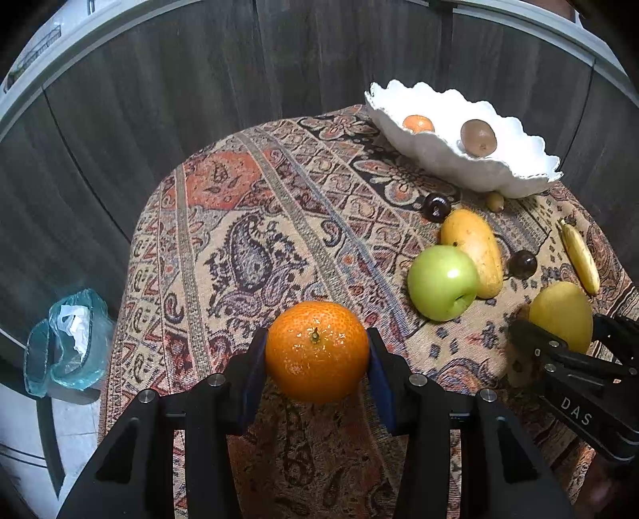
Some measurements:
Suppose a depth sensor's output is colored so far things are bright and near things are dark. Which of the orange at 316,343 or the mango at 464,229 shows up darker? the orange
Poking the green apple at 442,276 so it moves toward the image's vertical centre line: right or left side? right
If a flash went off at the camera, which object would its light reach last, the mango or the orange at 316,343? the mango
The mango never gets reached by a sideways scan starting at the image centre if the scan goes which way, left or right? left
If a tool sweeps the green apple leftward in the camera image, does the green apple get closer to the orange at 316,343? yes
From the camera's view, a person staring at the mango hears 'look at the orange at 316,343'. Which way do they turn, right or left? left
